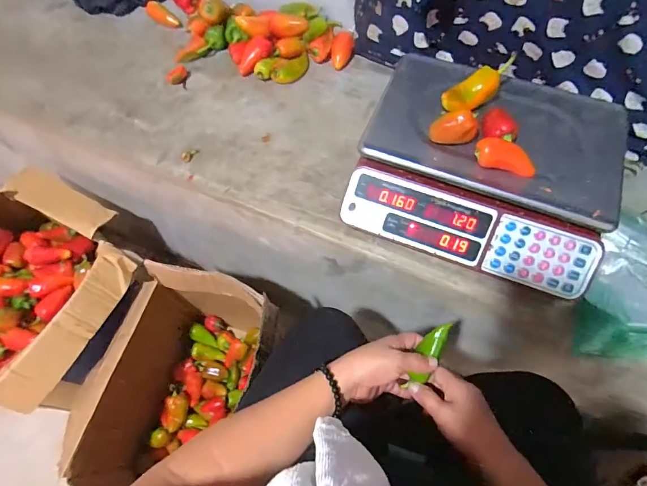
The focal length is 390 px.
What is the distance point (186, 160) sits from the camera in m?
0.673

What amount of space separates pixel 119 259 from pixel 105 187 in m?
0.261

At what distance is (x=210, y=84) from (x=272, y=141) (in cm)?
19.3

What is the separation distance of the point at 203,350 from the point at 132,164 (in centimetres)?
46.5

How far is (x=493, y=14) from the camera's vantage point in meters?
0.632

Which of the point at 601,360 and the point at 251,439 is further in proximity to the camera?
the point at 601,360

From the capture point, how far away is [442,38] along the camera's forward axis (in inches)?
27.27

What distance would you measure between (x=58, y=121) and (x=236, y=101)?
320 mm

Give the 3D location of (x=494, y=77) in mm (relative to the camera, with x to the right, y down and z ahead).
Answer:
(241, -233, 552)

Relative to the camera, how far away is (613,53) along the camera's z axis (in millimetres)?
607

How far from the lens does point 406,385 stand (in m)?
0.480

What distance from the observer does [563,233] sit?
510 mm

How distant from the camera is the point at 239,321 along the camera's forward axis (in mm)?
1090

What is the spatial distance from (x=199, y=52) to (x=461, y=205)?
59.9 cm

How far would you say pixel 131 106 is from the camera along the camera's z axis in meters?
0.746

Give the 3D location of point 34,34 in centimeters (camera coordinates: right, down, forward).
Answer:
(-63.2, -45.7, 85.7)

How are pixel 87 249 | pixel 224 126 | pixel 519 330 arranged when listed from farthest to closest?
pixel 87 249 > pixel 224 126 > pixel 519 330

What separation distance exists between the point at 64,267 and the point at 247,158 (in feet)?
1.446

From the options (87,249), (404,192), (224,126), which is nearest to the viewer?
(404,192)

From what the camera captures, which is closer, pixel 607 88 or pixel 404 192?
pixel 404 192

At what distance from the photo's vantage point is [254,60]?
758mm

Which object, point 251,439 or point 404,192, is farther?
point 404,192

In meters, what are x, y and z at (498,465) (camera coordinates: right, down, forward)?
(0.167, 0.212, 0.372)
